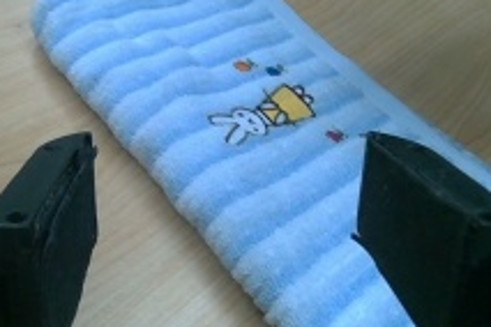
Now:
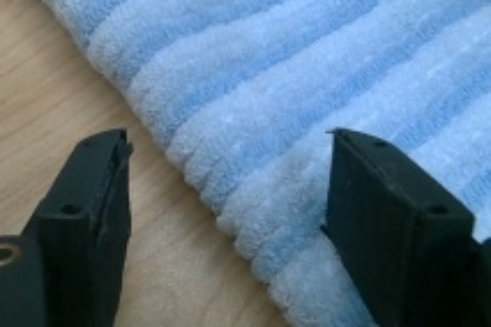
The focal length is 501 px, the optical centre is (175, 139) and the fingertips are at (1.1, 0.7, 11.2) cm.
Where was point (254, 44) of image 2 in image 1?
[283, 202]
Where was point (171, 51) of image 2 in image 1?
[234, 207]
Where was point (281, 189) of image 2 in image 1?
[305, 295]
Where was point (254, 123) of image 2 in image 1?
[287, 254]
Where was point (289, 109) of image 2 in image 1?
[307, 245]
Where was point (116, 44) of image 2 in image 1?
[198, 201]
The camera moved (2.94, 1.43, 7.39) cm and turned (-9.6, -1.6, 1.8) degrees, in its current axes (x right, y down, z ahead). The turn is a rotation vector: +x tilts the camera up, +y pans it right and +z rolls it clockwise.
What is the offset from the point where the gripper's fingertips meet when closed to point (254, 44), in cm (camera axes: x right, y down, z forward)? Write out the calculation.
Match in image 1: (283, 202)
Lens distortion: small
Without the rotation = (283, 202) rotated by (9.6, 1.6, -1.8) degrees = (298, 114)
Parallax in y = 114 - 44 = 70 px
Pixels from centre = 114 - 139 = -25 px
Depth = (focal length × move down - pixels from centre × move ahead) / parallax = (501 × 1.43 - (-25) × 7.39) / 70 = (716.43 - (-184.75)) / 70 = 901.18 / 70 = 12.9 cm
Right of the camera = (x - centre x) × depth / focal length = (254 - 175) × 12.9 / 501 = 2.0 cm
Down from the camera = (y - centre y) × depth / focal length = (44 - 139) × 12.9 / 501 = -2.4 cm
From the fingertips = (right, down, depth) - fingertips = (2.0, -2.4, 12.9) - (1.1, 0.7, 11.2) = (0.9, -3.1, 1.7) cm
Between the fingers? no
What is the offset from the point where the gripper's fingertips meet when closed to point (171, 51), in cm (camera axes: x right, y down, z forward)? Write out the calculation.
Match in image 1: (234, 207)
Lens distortion: small
Without the rotation = (234, 207) rotated by (9.6, 1.6, -1.8) degrees = (249, 121)
Parallax in x = 249 - 171 = 78 px
Pixels from centre = 249 - 175 = 74 px
Depth = (focal length × move right - pixels from centre × move ahead) / parallax = (501 × 2.94 - 74 × 7.39) / 78 = (1472.94 - 546.86) / 78 = 926.08 / 78 = 11.9 cm
Right of the camera = (x - centre x) × depth / focal length = (171 - 175) × 11.9 / 501 = -0.1 cm
Down from the camera = (y - centre y) × depth / focal length = (51 - 139) × 11.9 / 501 = -2.1 cm
From the fingertips = (right, down, depth) - fingertips = (-0.1, -2.1, 11.9) - (1.1, 0.7, 11.2) = (-1.2, -2.8, 0.7) cm
Between the fingers? no
